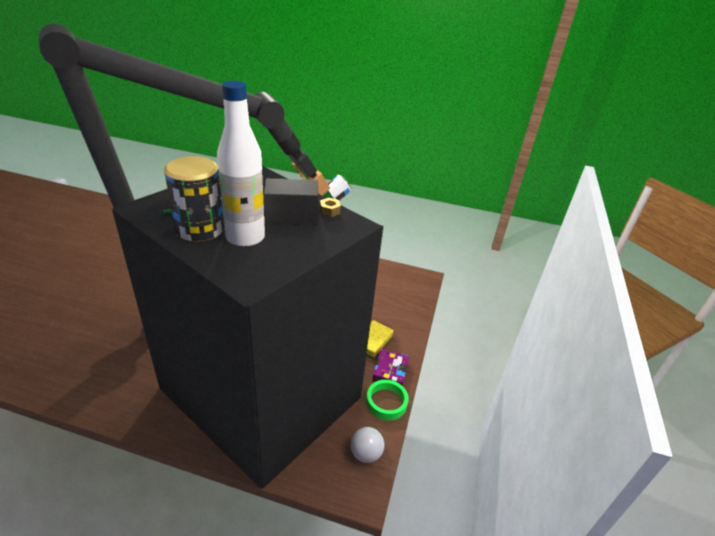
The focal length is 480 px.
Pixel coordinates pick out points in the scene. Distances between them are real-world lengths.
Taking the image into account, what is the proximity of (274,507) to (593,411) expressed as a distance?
1.16 metres

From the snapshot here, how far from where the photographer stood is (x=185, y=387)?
92.7 cm

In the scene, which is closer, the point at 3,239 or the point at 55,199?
the point at 3,239

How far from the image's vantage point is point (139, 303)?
0.89 meters

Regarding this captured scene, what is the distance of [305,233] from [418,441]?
4.195 ft

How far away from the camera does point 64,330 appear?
1.17 metres

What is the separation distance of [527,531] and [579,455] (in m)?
0.28

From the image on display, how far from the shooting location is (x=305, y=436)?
93.6 cm

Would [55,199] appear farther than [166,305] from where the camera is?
Yes

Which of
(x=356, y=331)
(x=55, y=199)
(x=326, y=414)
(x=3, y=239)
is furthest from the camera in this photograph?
(x=55, y=199)

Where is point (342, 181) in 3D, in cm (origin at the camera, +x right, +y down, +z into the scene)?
(-3.8, -22.0, 121.6)

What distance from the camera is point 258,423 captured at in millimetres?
772

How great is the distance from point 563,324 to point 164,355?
83.8 centimetres

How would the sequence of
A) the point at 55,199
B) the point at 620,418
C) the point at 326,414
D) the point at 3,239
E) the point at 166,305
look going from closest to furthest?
the point at 620,418 < the point at 166,305 < the point at 326,414 < the point at 3,239 < the point at 55,199

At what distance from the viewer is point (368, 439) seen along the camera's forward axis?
3.021 feet

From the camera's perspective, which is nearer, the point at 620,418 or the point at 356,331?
the point at 620,418

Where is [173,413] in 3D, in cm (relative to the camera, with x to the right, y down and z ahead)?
(-38.9, 30.7, 100.7)

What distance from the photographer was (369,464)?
94.9 centimetres

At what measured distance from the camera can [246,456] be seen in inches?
34.11

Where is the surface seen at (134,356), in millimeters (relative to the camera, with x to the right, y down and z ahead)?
(-524, 209, 1119)

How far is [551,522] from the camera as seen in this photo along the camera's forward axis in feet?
2.69

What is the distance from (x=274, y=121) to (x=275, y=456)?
0.66 m

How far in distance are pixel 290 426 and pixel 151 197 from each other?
473 mm
